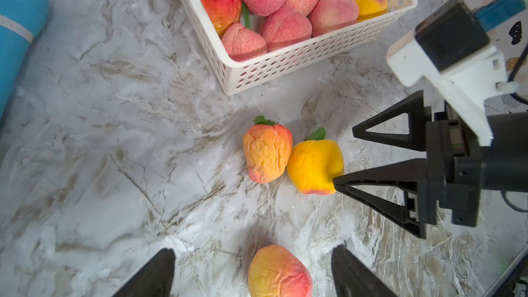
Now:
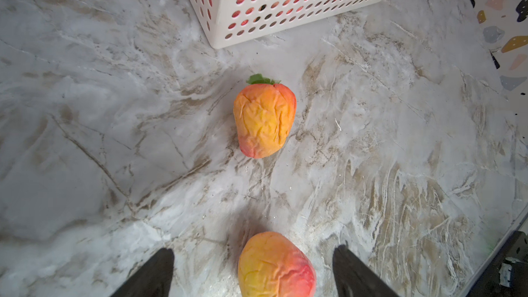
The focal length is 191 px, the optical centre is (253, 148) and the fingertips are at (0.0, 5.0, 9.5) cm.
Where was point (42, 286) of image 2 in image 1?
[100, 284]
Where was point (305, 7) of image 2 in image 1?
[300, 58]
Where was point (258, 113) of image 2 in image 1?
[261, 149]
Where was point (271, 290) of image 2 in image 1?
[274, 291]
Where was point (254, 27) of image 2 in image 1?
[258, 78]
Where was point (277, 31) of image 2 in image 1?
[279, 76]
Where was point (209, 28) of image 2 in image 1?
[223, 82]
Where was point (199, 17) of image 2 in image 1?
[215, 73]
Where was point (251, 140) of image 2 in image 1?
[257, 170]
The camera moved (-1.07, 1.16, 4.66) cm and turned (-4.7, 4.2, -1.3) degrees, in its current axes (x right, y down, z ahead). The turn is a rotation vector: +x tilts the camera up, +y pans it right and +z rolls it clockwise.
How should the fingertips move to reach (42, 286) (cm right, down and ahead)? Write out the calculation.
Match in image 1: (100, 284)
Lens distortion: small
With the camera's turn undone = (100, 284) rotated by (4.7, -4.2, 1.3) degrees = (82, 266)
Shift in x = 82 − 42 = 40 px
Pixels from centre = 82 − 253 = -171 px
Depth = (focal length × move right − pixels from centre × move ahead) ÷ shift = (191 × (-1.07) − (-171) × 4.66) ÷ 40 = (-204.37 − (-796.86)) ÷ 40 = 592.49 ÷ 40 = 14.8 cm
Right of the camera ≈ -16.5 cm
Down from the camera ≈ 10.0 cm
Offset = (right, down, depth) − fingertips = (-16.5, 10.0, 14.8) − (0.0, 5.0, 9.5) = (-16.5, 5.0, 5.3) cm
If I closed now, would that point be between the fingertips? no
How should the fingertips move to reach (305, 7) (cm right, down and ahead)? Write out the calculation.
Match in image 1: (300, 58)
Lens distortion: small
With the camera's turn undone = (300, 58) rotated by (4.7, -4.2, 1.3) degrees = (289, 41)
Shift in y = 41 − 7 = 34 px
Pixels from centre = 41 − 148 = -107 px
Depth = (focal length × move down − pixels from centre × move ahead) ÷ shift = (191 × 1.16 − (-107) × 4.66) ÷ 34 = (221.56 − (-498.62)) ÷ 34 = 720.18 ÷ 34 = 21.2 cm
Right of the camera ≈ 5.8 cm
Down from the camera ≈ -14.7 cm
Offset = (right, down, depth) − fingertips = (5.8, -14.7, 21.2) − (0.0, 5.0, 9.5) = (5.8, -19.7, 11.7) cm
If I closed now, would that point be between the fingertips? no
